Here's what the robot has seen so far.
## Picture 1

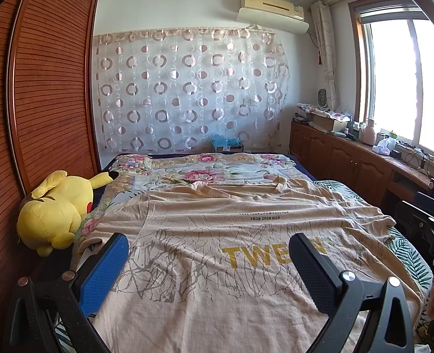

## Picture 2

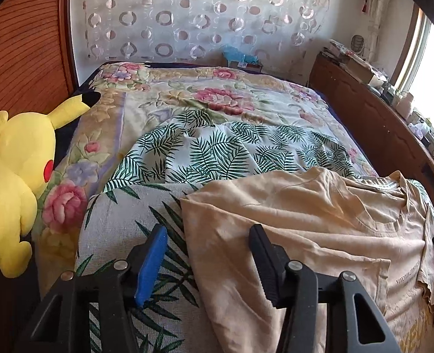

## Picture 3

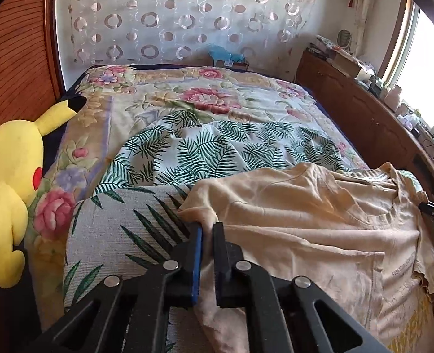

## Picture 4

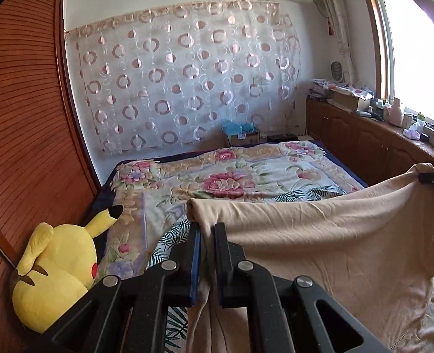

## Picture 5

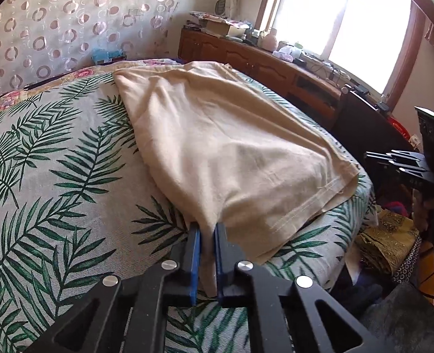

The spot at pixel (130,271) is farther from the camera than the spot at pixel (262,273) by 0.04 m.
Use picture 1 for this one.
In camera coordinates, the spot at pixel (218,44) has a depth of 1.76 m.
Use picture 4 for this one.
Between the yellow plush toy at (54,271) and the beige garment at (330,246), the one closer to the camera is the beige garment.
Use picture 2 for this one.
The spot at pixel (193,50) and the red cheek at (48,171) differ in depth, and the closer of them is the red cheek at (48,171).
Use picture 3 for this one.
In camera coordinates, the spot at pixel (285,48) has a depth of 1.54 m.
